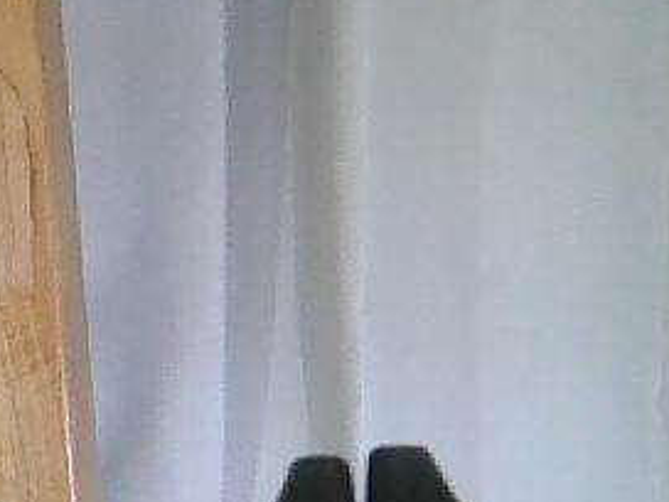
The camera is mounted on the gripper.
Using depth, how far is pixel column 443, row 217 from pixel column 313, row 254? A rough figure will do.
Estimated: 9 cm.
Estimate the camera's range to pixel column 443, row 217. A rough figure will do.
About 78 cm from the camera.
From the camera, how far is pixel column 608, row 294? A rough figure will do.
80 cm, roughly.
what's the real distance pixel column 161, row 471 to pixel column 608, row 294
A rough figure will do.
~33 cm
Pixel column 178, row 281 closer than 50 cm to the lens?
No.
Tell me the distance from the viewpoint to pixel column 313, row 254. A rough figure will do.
77 cm, roughly.
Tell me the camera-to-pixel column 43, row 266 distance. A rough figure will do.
It's roughly 67 cm from the lens.
